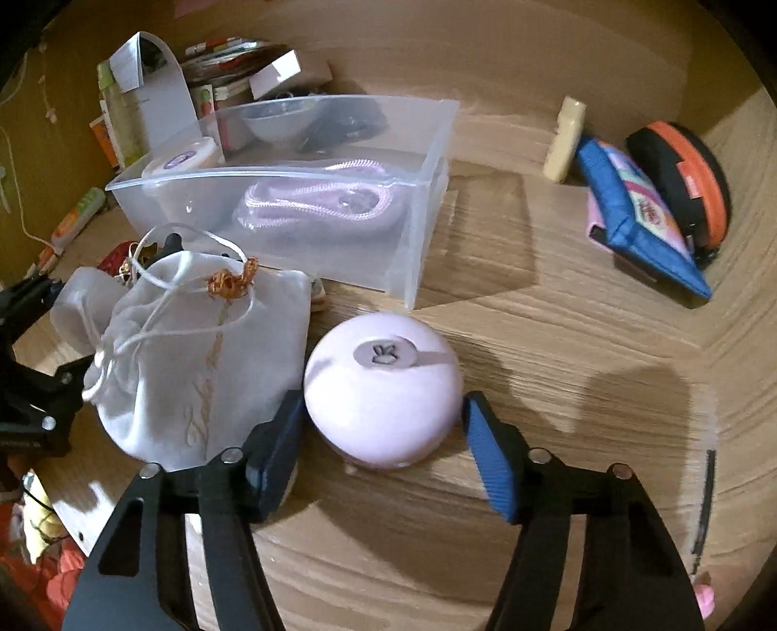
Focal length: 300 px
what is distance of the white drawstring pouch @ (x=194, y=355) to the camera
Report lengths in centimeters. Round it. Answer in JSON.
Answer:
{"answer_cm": 9}
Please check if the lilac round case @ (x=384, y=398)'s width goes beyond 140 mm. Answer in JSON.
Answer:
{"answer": false}
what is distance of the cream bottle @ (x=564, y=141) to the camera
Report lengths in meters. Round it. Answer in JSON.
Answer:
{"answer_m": 0.23}
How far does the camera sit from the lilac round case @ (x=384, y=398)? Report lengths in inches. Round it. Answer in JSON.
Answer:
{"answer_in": 4}
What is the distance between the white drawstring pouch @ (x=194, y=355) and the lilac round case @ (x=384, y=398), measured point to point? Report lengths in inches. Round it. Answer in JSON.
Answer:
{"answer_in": 3}
